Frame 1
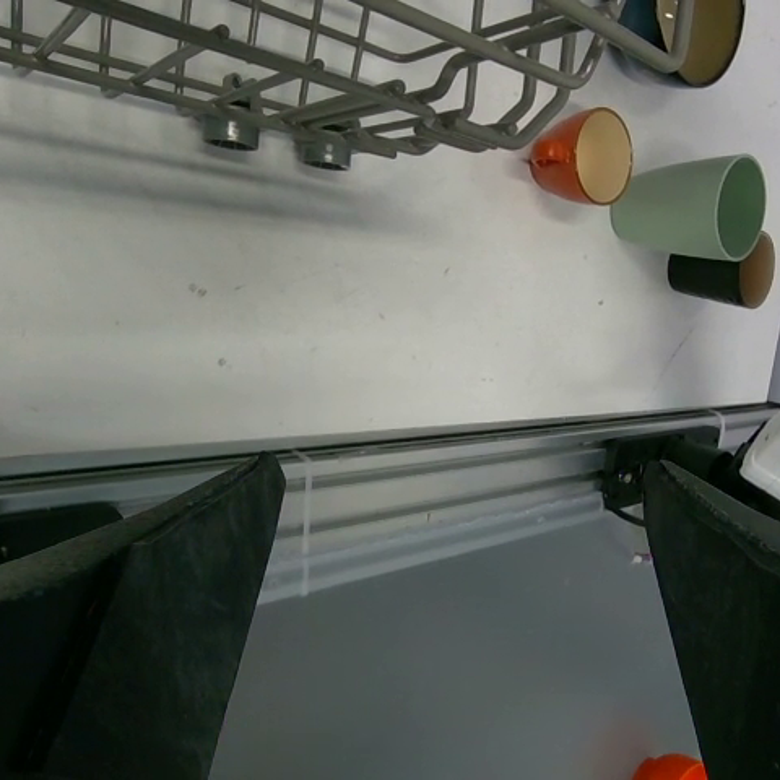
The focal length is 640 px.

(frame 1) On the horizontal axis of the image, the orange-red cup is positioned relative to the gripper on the right.
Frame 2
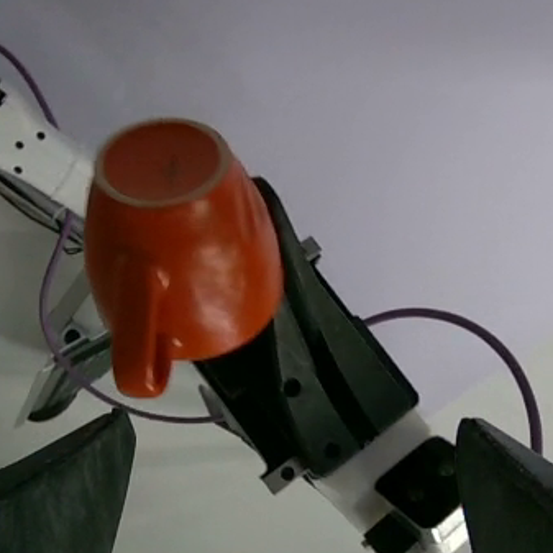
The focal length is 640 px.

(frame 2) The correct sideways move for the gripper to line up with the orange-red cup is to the left.
